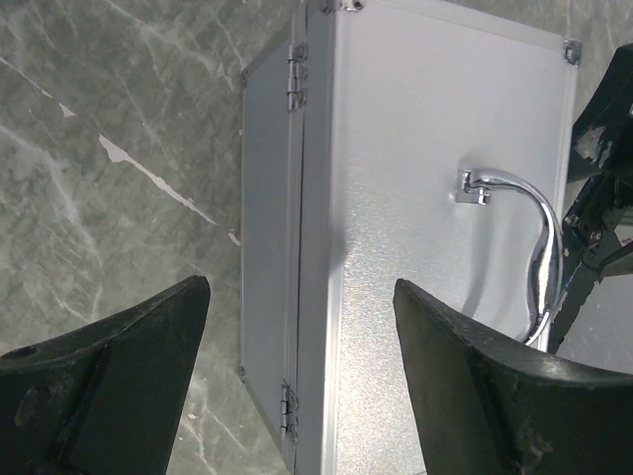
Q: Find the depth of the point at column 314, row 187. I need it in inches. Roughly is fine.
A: approx. 7 in
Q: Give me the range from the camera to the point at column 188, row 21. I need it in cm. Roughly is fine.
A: approx. 28 cm
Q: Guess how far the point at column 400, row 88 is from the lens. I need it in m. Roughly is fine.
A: approx. 0.17 m
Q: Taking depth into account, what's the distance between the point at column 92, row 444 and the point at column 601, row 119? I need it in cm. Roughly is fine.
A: approx. 37 cm
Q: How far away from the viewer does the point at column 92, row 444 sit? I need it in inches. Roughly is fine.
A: approx. 3 in
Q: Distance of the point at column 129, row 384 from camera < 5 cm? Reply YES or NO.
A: NO
